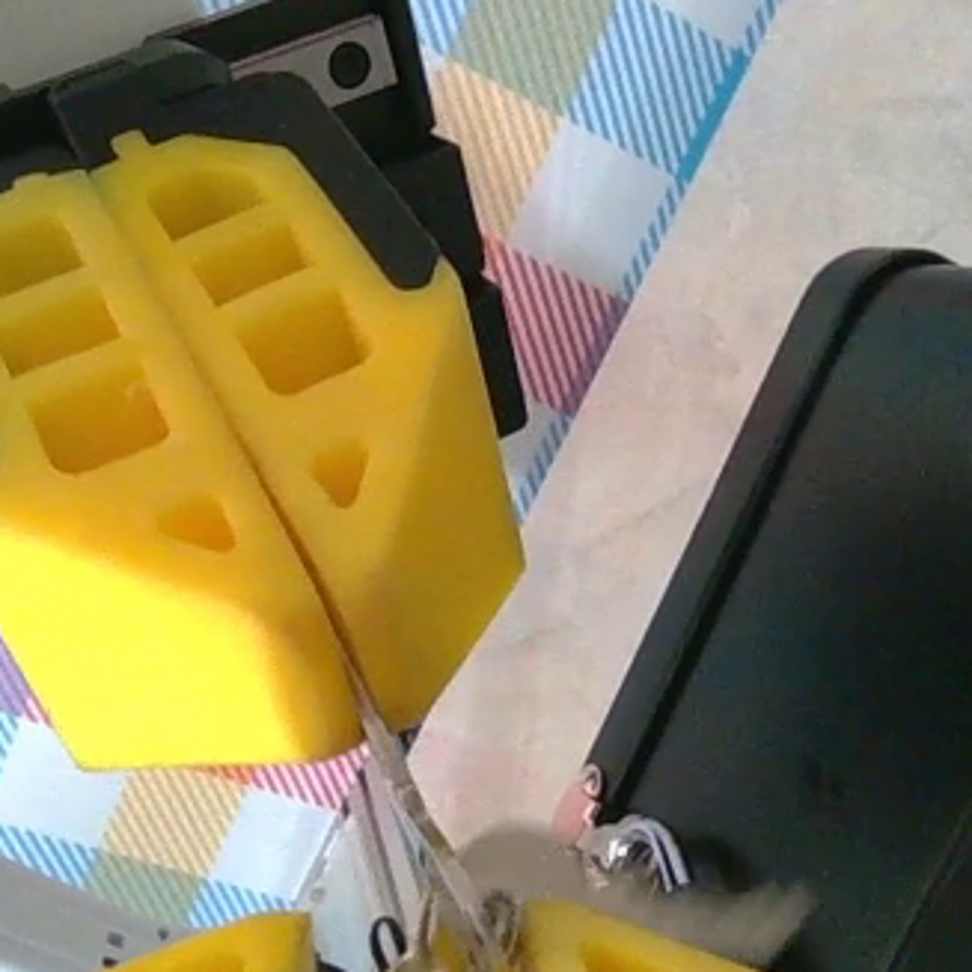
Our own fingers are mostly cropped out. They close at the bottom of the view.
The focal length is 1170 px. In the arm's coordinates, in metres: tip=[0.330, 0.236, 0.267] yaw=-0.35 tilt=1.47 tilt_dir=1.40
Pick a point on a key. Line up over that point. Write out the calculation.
Key: pixel (373, 738)
Spot straight below the gripper: right of the picture
Offset right in the picture ~ 0.014 m (measured in the arm's xy plane; from this camera angle, the point appears left of the landing spot)
Offset up in the picture ~ 0.008 m
Picture right, in the arm's axes = (cos(yaw), sin(yaw)) = (cos(-0.35), sin(-0.35)) = (0.939, -0.343)
Picture up, in the arm's axes = (-sin(yaw), cos(yaw)) = (0.343, 0.939)
Move = offset right * picture right + offset up * picture up = 0.014 * (0.939, -0.343) + 0.008 * (0.343, 0.939) = (0.016, 0.003) m
Target = tip + move = (0.330, 0.236) + (0.016, 0.003) = (0.346, 0.239) m
Length of the move = sqrt(0.016**2 + 0.003**2) = 0.016 m
Lined up to begin with (within 0.02 m)? 0.016 < 0.02, so yes
